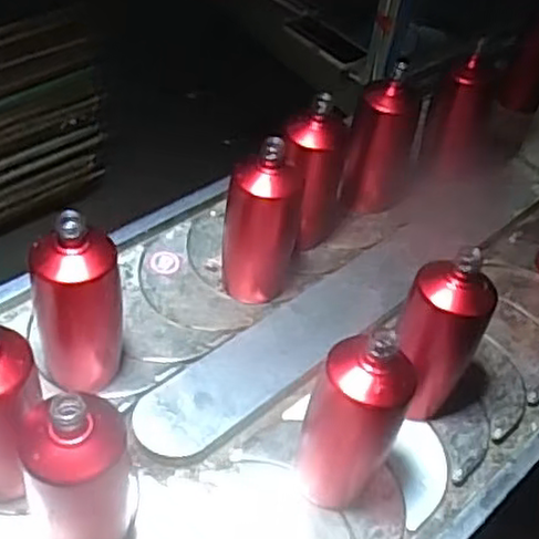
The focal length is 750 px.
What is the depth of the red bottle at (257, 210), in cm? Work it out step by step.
Endpoints: (270, 136), (253, 303)
Physical span ≈ 19.0 cm
Span in pixels = √((270 − 253)² + (303 − 136)²) = 168 px
Depth = focal length × physical span / span in pixels = 750 × 19.0 / 168 = 84.8 cm
